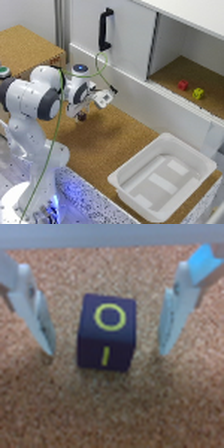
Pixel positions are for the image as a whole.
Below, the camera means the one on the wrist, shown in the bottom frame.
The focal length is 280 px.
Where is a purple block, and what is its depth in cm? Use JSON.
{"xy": [107, 334], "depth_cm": 16.1}
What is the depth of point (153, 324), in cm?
21.5
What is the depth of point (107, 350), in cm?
16.6
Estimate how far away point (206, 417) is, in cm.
17.4
